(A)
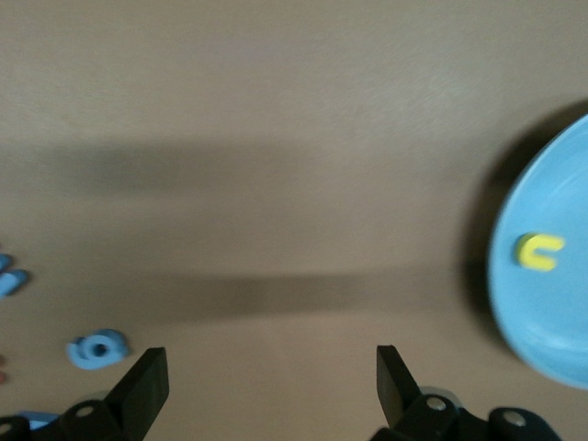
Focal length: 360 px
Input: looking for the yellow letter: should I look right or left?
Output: right
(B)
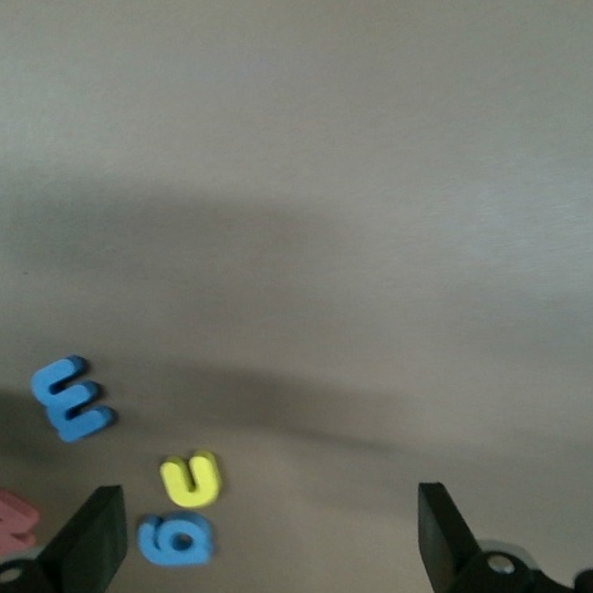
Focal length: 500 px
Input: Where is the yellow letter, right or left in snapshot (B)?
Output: left
